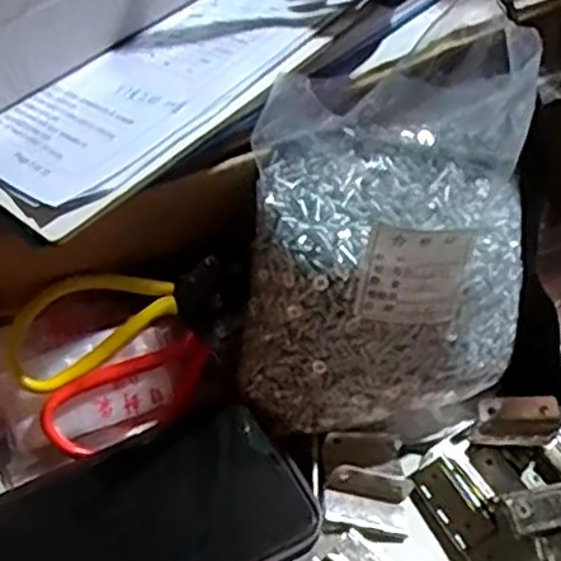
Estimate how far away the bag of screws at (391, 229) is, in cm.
38.2
